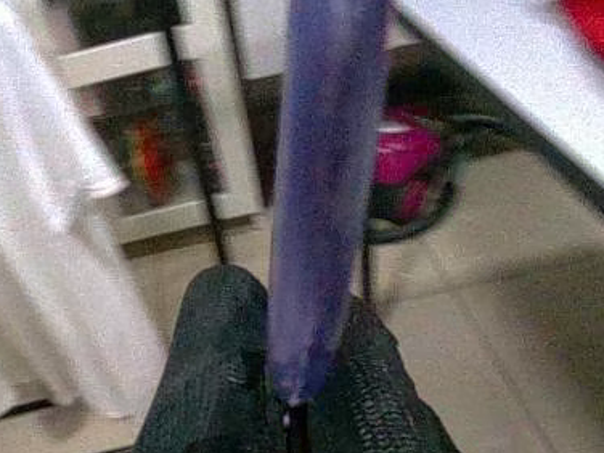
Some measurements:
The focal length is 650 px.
[request] Estimate the true distance between the spot at pixel (445,47) and the spot at pixel (344,447). Answer in cm. No need to be exact. Spell it out.
[reply] Thirty-six centimetres
[request] how much behind the spot at pixel (281,352) is the spot at pixel (16,28)
Answer in cm. No need to be exact. Spell it out.
[reply] Fifty centimetres
[request] How far into the scene is the spot at pixel (493,7), counting from the camera? Answer in cm. No need to be exact. Spell it out.
[reply] Forty-two centimetres
[request] Which is more close to camera, the spot at pixel (445,47) or the spot at pixel (344,447)?
[reply] The spot at pixel (344,447)
[request] Distance of the spot at pixel (281,216) from the lens? Answer in cm. No need to be exact. Spell it out.
[reply] Six centimetres
[request] What depth would a depth sensor at the camera report for the spot at pixel (529,116)? Answer in cm. No need to be exact. Spell it out.
[reply] Thirty-two centimetres
